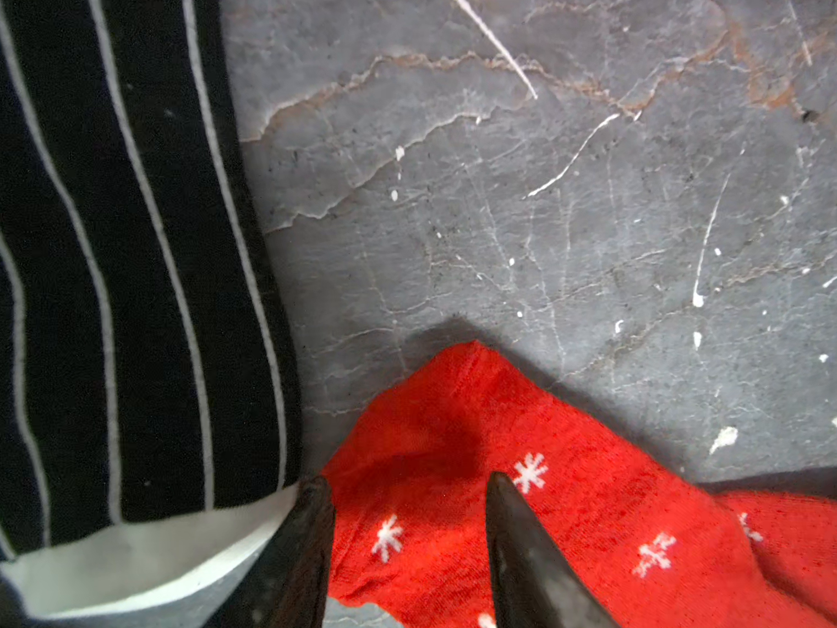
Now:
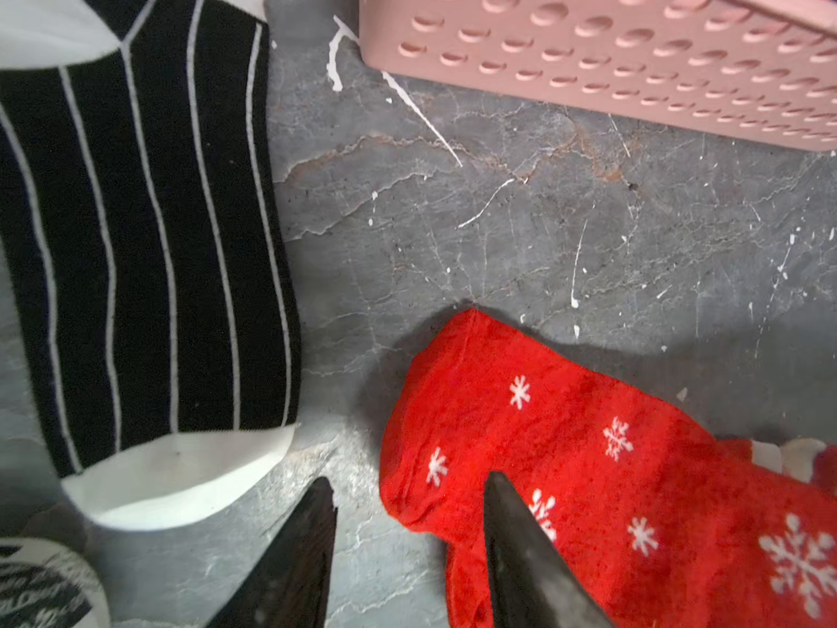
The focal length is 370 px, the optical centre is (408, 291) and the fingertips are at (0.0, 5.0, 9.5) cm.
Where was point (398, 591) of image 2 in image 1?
out of view
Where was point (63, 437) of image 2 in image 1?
out of view
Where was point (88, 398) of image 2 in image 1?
[5, 471]
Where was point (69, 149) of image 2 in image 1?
out of view
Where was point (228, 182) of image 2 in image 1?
[168, 146]
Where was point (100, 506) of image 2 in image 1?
[39, 608]
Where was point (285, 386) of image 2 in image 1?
[279, 439]
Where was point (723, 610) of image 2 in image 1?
out of view
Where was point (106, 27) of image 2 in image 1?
out of view
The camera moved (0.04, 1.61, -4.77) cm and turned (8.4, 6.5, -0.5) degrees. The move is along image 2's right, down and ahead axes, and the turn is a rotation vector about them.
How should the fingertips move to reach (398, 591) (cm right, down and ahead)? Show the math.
Match in image 1: out of view, so can't triangulate
Depth by eye ≈ 15.4 cm
Right of the camera ≈ -0.4 cm
Down from the camera ≈ 11.7 cm
Offset = (right, down, depth) − fingertips = (-0.4, 11.7, 15.4) − (0.0, 5.0, 9.5) = (-0.4, 6.7, 5.9) cm
Between the fingers? no
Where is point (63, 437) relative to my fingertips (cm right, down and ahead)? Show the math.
Match in image 1: out of view, so can't triangulate
Depth by eye ≈ 11.2 cm
Right of the camera ≈ -10.5 cm
Down from the camera ≈ 4.2 cm
Offset = (right, down, depth) − fingertips = (-10.5, 4.2, 11.2) − (0.0, 5.0, 9.5) = (-10.5, -0.8, 1.7) cm
Between the fingers? no
